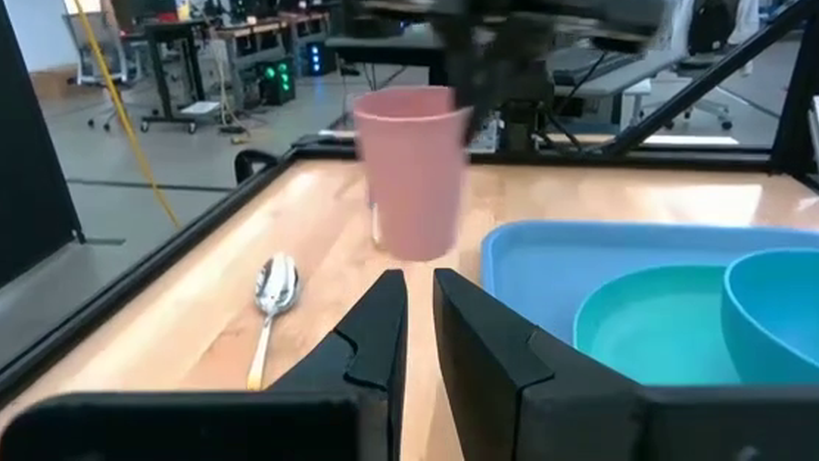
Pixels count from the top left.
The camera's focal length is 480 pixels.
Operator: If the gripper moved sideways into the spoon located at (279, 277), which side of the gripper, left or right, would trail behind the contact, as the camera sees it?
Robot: Right.
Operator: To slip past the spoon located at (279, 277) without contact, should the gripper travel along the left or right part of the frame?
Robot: Right.
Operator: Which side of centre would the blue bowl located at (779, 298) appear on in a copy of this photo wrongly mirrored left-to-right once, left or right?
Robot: Left.
